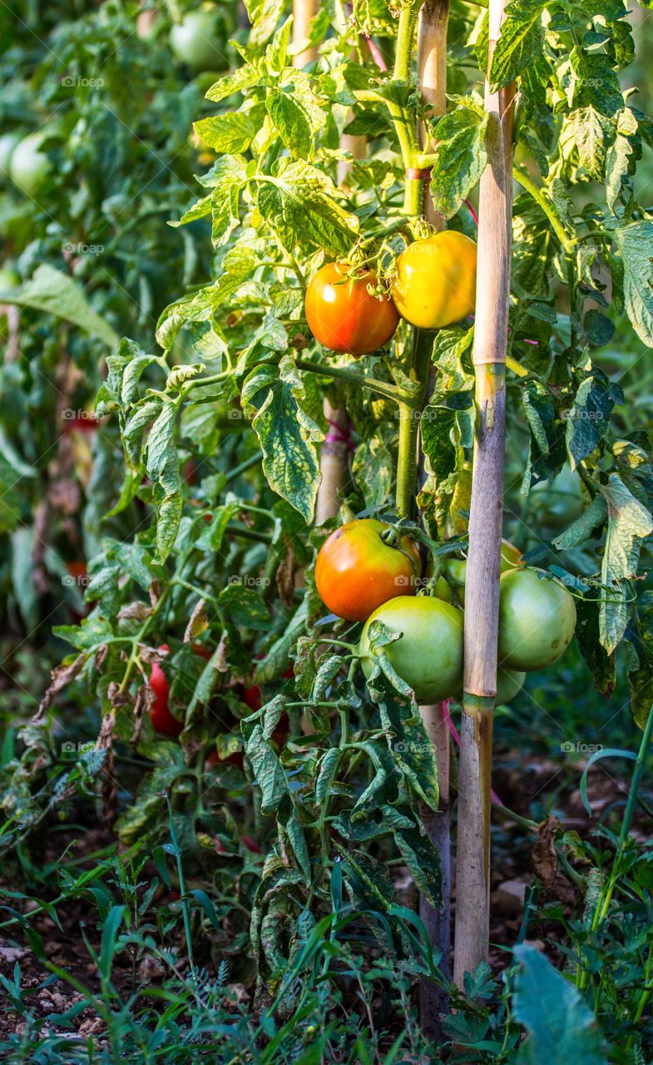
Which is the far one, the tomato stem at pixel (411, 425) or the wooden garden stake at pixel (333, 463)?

wooden garden stake

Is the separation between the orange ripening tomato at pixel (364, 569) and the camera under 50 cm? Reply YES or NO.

NO

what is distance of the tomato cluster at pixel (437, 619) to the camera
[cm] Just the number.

94.5

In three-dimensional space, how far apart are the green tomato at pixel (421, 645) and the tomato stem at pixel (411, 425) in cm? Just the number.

16.4

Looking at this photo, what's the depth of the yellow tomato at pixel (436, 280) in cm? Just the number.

95.4

